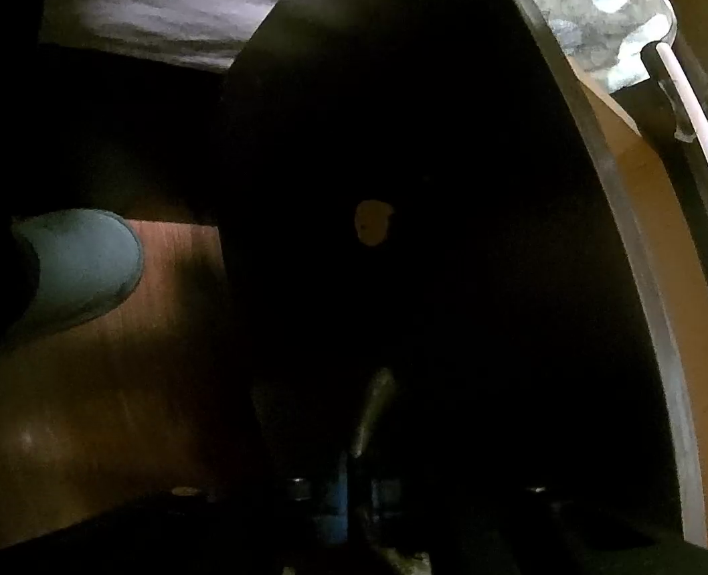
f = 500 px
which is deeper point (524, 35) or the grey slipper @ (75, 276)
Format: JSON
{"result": "grey slipper @ (75, 276)"}
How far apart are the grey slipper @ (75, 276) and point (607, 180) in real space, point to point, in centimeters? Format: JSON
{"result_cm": 37.8}
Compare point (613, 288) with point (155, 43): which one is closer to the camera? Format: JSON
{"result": "point (613, 288)"}
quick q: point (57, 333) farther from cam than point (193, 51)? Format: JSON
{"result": true}
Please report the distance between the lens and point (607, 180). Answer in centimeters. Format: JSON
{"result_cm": 11.3}
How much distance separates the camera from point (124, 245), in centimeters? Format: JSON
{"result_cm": 41.0}
